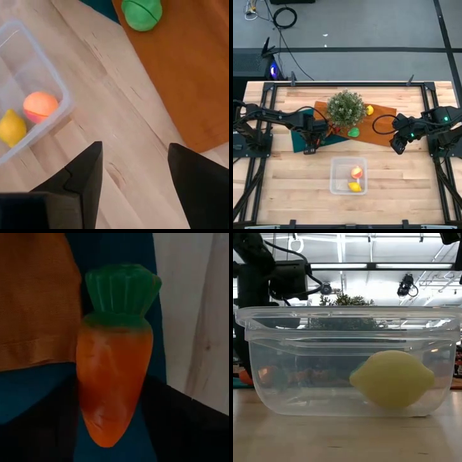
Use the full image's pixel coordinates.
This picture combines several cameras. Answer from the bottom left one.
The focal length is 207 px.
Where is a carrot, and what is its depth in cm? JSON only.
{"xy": [112, 360], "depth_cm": 8.5}
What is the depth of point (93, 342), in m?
0.087
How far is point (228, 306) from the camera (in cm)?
11.8
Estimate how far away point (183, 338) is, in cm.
12.3
